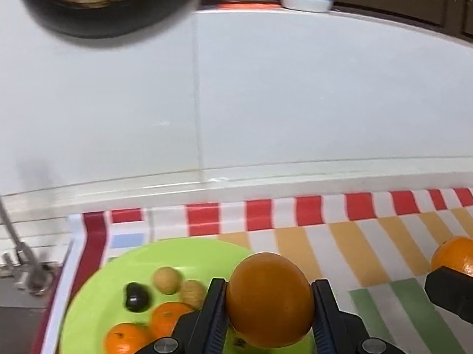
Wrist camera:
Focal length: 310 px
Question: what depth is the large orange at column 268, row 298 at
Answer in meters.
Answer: Looks like 0.098 meters.

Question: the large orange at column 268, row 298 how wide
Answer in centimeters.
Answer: I'd say 3.0 centimeters.

